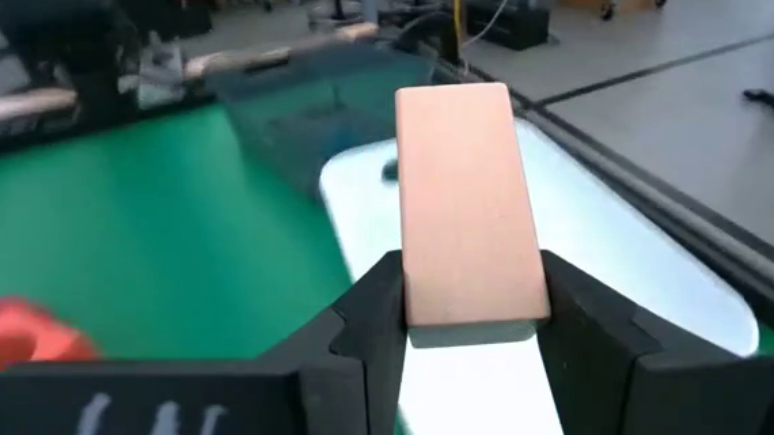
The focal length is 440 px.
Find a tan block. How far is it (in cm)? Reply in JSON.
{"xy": [467, 205], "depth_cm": 11.1}
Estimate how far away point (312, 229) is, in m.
0.343
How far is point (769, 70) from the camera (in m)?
2.486
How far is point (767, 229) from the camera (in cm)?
149.5
